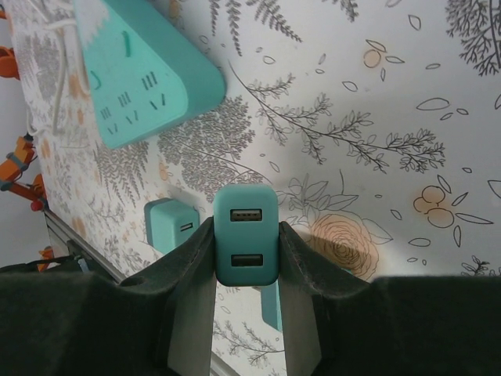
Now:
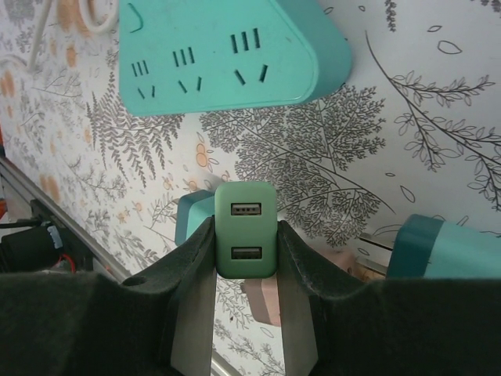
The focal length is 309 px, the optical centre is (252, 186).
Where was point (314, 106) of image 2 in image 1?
[214, 117]
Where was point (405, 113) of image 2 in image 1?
[259, 109]
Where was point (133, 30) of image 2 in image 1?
[96, 87]
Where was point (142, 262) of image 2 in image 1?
hidden
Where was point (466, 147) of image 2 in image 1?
[294, 124]
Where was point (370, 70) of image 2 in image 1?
[236, 84]
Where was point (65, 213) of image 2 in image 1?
[90, 246]
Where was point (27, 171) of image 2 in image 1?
[63, 217]
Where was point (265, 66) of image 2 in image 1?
[162, 94]
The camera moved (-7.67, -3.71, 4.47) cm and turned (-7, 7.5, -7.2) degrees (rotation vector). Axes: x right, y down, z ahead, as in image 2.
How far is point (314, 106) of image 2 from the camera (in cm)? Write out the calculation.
In image 1: (214, 117)
Lens distortion: small
Without the rotation = (214, 117) rotated by (7, -7.5, 7.2) degrees = (182, 67)
Parallax in x = 182 - 314 = -132 px
Pixels from centre = 182 - 252 = -70 px
Depth = (focal length · move right - pixels from centre · move ahead) / parallax = (309 · (-7.67) - (-70) · 4.47) / (-132) = (-2370.03 - (-312.9)) / (-132) = -2057.13 / (-132) = 15.6 cm
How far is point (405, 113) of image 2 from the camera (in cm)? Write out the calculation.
In image 1: (259, 109)
Lens distortion: small
Without the rotation = (259, 109) rotated by (7, -7.5, 7.2) degrees = (230, 66)
Parallax in x = 230 - 405 = -175 px
Pixels from centre = 230 - 252 = -22 px
Depth = (focal length · move right - pixels from centre · move ahead) / parallax = (309 · (-7.67) - (-22) · 4.47) / (-175) = (-2370.03 - (-98.34)) / (-175) = -2271.69 / (-175) = 13.0 cm
